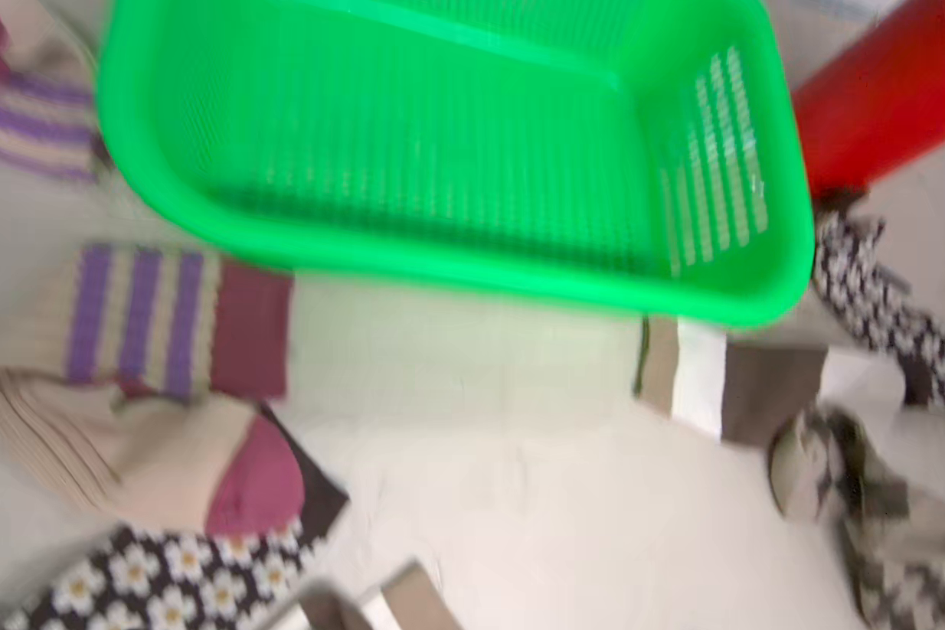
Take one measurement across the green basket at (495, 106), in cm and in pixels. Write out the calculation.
Actual size ≈ 37.0 cm
Edge pixels: (106, 45), (797, 135)
Size in pixels = √((797 − 106)² + (135 − 45)²) = 697 px
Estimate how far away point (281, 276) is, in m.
0.289
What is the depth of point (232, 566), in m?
0.250
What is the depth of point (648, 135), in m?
0.401
